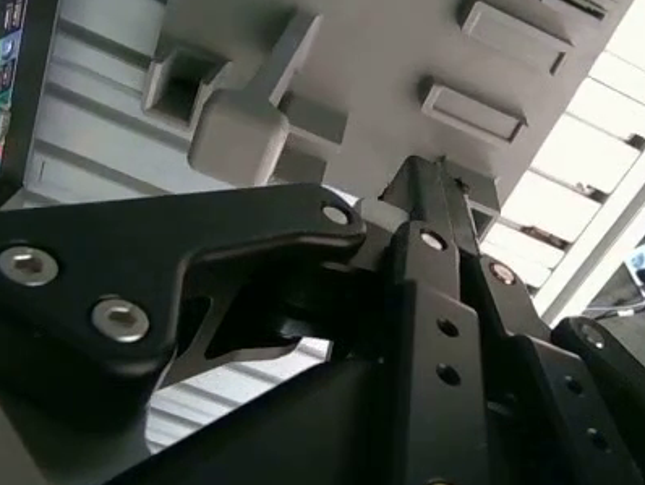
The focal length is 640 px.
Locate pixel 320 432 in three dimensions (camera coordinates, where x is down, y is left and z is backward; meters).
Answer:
(0.023, 0.000, -0.078)

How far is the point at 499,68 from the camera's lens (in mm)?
334

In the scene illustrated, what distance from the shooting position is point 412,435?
0.07 metres

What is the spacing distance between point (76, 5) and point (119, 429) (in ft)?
1.09

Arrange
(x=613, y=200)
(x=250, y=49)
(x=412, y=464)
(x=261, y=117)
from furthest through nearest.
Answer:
(x=613, y=200) > (x=250, y=49) > (x=261, y=117) > (x=412, y=464)

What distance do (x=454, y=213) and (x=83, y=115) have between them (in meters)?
0.30

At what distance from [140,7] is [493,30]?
7.38 inches

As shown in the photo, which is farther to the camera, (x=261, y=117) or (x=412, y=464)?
(x=261, y=117)

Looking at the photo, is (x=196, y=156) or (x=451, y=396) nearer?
(x=451, y=396)

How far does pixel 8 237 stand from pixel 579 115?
0.33 metres

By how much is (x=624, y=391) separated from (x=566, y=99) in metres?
0.27

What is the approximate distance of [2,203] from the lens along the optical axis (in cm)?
38.4

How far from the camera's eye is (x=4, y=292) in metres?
0.07

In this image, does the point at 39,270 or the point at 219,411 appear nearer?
the point at 39,270

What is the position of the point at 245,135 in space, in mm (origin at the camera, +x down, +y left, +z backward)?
(-37, 26, -223)

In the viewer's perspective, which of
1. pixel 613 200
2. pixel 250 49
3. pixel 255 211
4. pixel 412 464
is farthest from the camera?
pixel 613 200

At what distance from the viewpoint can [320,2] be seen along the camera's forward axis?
1.078ft

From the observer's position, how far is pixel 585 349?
0.11 meters

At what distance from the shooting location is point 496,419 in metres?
0.09

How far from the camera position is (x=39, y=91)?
0.36 m

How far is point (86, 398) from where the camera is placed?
0.238 feet

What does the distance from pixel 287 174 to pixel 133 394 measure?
0.28m

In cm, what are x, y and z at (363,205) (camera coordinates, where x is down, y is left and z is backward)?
(-0.8, -0.9, -13.5)
